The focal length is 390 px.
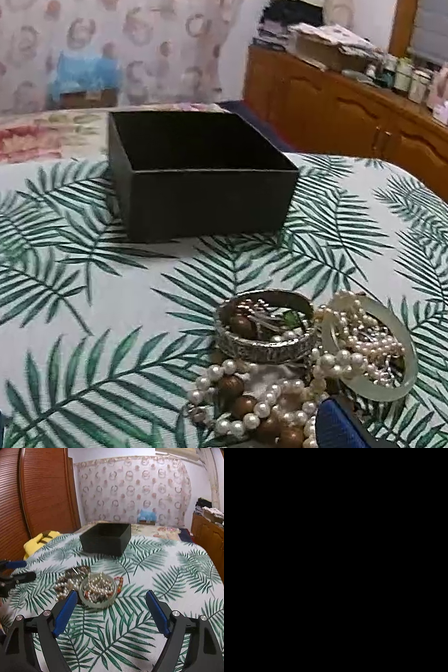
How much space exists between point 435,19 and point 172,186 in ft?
6.698

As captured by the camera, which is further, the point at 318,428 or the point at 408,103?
the point at 408,103

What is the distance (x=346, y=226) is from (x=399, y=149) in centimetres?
127.8

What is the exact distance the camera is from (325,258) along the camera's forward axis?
0.981ft

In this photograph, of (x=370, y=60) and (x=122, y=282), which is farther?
(x=370, y=60)

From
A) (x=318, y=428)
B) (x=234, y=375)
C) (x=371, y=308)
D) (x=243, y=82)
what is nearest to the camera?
(x=318, y=428)

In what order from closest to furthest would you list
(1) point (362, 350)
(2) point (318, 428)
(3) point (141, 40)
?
1. (2) point (318, 428)
2. (1) point (362, 350)
3. (3) point (141, 40)

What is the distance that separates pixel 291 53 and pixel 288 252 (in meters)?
1.980

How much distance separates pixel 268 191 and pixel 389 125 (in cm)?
141.1

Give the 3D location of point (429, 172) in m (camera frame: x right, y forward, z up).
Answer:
(0.781, 1.314, 0.223)

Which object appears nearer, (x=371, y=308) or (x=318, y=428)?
(x=318, y=428)

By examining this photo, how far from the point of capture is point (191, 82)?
85.81 inches

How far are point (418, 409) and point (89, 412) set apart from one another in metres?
0.188

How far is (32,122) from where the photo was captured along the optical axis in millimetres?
1208

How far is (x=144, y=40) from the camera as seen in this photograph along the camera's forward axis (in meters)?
1.961

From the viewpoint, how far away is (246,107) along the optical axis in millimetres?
1592

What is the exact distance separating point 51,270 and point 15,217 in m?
0.074

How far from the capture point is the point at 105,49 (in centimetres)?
190.5

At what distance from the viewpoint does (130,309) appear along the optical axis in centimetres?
21.8

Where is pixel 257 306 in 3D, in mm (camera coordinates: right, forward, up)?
(20, 219, -47)

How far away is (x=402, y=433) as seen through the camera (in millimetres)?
178

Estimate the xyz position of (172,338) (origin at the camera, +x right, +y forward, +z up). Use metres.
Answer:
(-0.028, 0.206, -0.063)

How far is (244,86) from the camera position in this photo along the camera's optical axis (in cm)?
236.3
